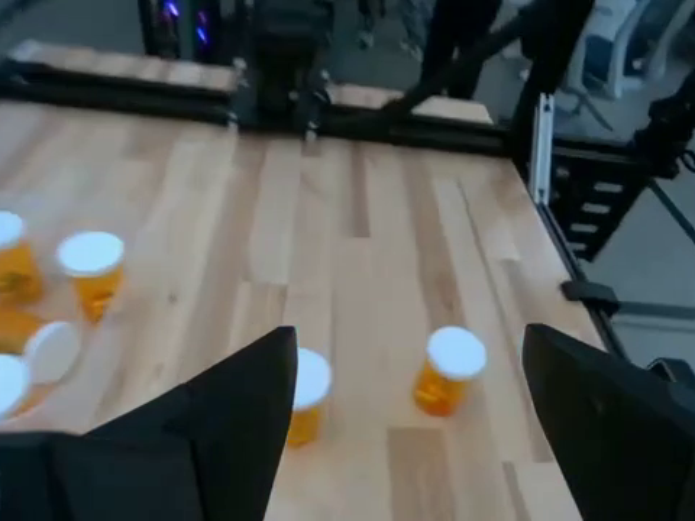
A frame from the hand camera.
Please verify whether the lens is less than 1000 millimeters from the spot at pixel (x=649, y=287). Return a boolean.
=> False
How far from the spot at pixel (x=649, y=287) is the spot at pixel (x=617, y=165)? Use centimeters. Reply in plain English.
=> The estimated distance from the spot at pixel (x=649, y=287) to the spot at pixel (x=617, y=165) is 141.8 centimeters.
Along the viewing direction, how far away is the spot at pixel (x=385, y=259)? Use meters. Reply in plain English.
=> The depth of the spot at pixel (x=385, y=259) is 0.512 meters.
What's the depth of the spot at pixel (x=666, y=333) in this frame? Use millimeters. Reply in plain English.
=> In camera coordinates, the spot at pixel (x=666, y=333) has a depth of 1663 millimeters.
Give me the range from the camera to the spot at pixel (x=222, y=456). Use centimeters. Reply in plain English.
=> Relative to the camera, the spot at pixel (x=222, y=456) sits at a depth of 6.8 centimeters.
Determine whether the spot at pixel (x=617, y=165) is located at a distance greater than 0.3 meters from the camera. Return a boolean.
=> True
